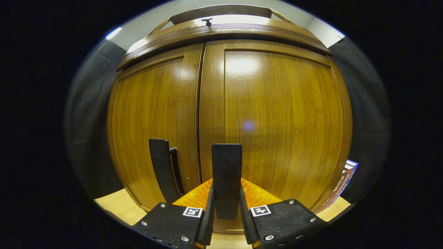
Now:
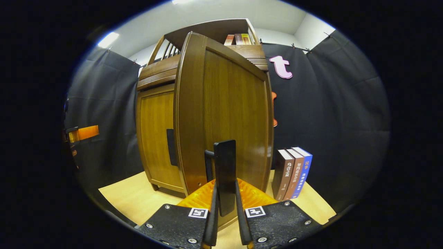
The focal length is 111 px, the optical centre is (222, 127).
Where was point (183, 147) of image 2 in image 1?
moved
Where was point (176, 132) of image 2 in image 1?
moved
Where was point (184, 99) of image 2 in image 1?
moved
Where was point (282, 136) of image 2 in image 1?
hidden
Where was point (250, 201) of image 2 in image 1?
on the gripper
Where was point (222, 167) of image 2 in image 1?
on the gripper
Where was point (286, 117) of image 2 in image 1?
hidden
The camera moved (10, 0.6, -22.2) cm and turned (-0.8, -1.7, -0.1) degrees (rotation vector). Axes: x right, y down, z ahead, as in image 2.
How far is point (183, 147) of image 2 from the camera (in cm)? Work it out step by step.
Same point in image 1: it moved, so can't triangulate
Estimated depth ≈ 14.2 cm
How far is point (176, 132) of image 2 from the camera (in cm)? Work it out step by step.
Same point in image 1: it moved, so can't triangulate
Estimated depth ≈ 13.8 cm
